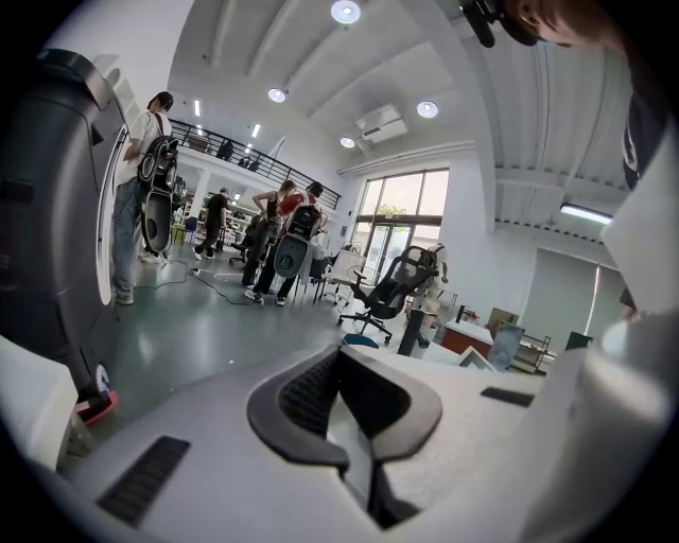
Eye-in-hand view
Checking: how far is the surface at [335, 323] from my camera right now?
Estimated at 1.84 m.
What's the 3D distance the surface at [285, 325] to the surface at [407, 264]?
Estimated: 1.28 m.
how far between the surface at [402, 247] and the surface at [335, 323]
It's about 4.12 m.
what is distance of the surface at [407, 264] to the camera
I'd estimate 1.36 m.
Tell me which of the surface at [233, 200] and the surface at [285, 325] is more distant from the lens.
I'd go with the surface at [233, 200].
the depth at the surface at [204, 313]?
1.10 m.
I wonder if the surface at [402, 247] is further away from the camera than the surface at [472, 337]. True or false?
true
